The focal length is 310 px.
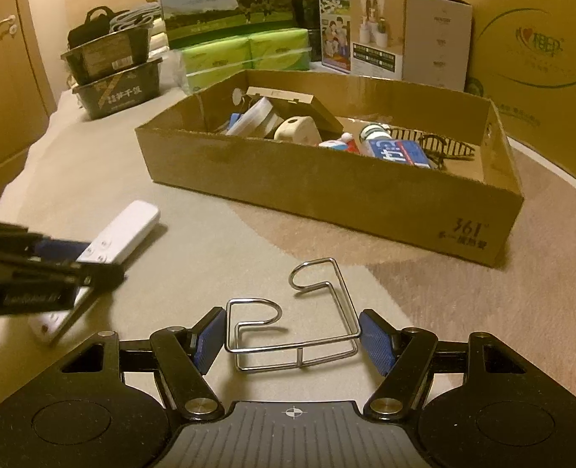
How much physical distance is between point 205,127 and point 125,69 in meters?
0.348

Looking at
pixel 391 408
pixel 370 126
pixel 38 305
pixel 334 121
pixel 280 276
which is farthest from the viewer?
pixel 334 121

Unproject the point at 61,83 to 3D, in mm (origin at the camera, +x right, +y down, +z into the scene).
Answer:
(-1230, -819, 1239)

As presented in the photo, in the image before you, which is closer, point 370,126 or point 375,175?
point 375,175

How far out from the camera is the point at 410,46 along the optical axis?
0.325 metres

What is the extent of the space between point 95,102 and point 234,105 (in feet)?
1.171

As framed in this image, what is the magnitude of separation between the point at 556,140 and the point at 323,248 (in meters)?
0.357

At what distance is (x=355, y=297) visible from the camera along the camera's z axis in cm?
19.4

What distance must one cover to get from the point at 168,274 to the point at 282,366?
0.110 m

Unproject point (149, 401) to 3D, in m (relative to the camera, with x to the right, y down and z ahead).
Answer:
(-0.029, 0.035, 0.055)

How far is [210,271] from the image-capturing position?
21.9 centimetres

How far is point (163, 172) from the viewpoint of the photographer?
0.295 meters

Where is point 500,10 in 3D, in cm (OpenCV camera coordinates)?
(28.4, -30.4, 27.0)

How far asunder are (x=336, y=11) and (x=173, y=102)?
1.218 ft

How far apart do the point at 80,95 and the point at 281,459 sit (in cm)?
71.4

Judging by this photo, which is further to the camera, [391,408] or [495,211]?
[495,211]

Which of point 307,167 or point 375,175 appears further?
point 307,167

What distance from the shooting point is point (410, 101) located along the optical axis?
33.9 cm

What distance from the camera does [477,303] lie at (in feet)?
0.591

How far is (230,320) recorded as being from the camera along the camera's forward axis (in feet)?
0.619

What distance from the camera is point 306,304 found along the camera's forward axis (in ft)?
0.636

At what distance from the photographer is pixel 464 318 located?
0.568 feet

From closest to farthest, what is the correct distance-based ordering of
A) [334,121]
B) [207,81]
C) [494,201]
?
[494,201]
[334,121]
[207,81]
